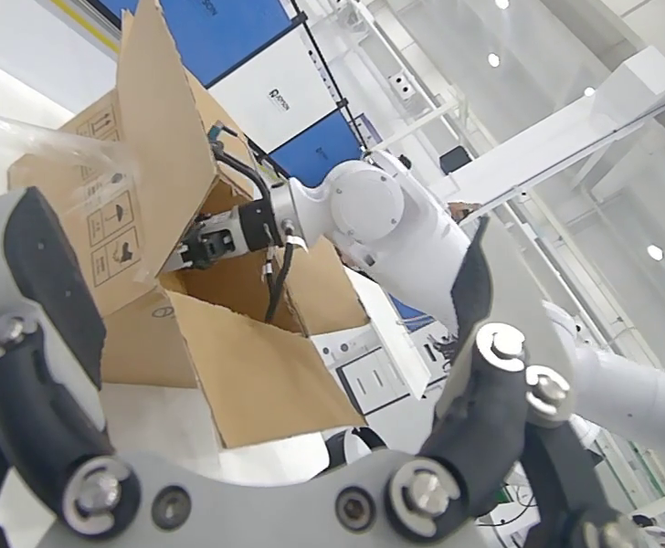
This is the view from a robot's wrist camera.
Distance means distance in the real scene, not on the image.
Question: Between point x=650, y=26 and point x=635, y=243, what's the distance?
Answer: The 3D distance between point x=650, y=26 and point x=635, y=243 comes to 3.11 metres.

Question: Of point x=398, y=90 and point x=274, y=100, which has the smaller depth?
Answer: The nearer to the camera, of point x=398, y=90 and point x=274, y=100, is point x=274, y=100.

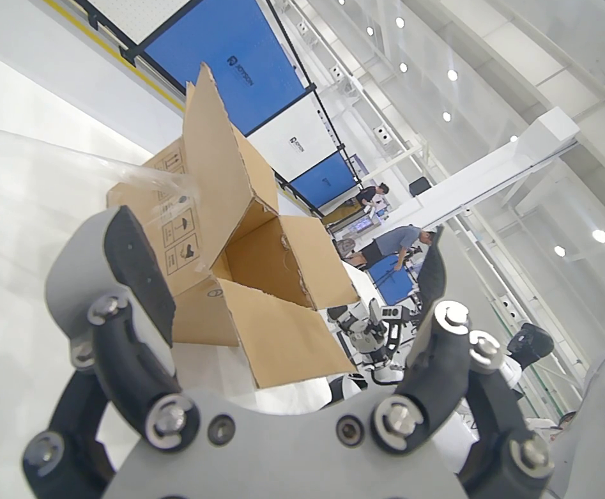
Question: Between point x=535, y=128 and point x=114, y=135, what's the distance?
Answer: The 3D distance between point x=535, y=128 and point x=114, y=135 comes to 5.69 metres.

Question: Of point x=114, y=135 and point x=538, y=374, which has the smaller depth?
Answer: The nearer to the camera, of point x=114, y=135 and point x=538, y=374, is point x=114, y=135.

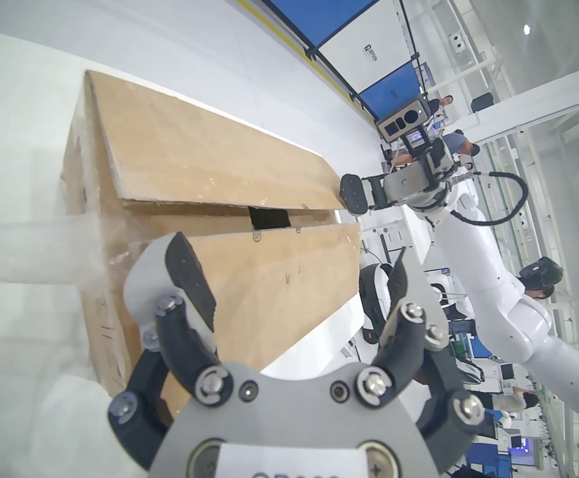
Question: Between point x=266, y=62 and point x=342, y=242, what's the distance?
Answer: The 3D distance between point x=266, y=62 and point x=342, y=242 comes to 2.17 metres.

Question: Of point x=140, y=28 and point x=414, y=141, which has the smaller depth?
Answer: The nearer to the camera, of point x=140, y=28 and point x=414, y=141, is point x=414, y=141.

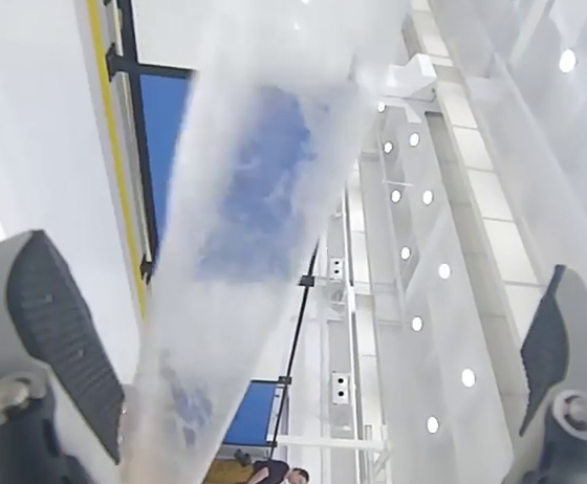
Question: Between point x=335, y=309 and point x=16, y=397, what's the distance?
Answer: The 3D distance between point x=335, y=309 and point x=16, y=397 comes to 7.33 metres.

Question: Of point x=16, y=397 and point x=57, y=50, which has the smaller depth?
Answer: The nearer to the camera, of point x=16, y=397 and point x=57, y=50, is point x=16, y=397.

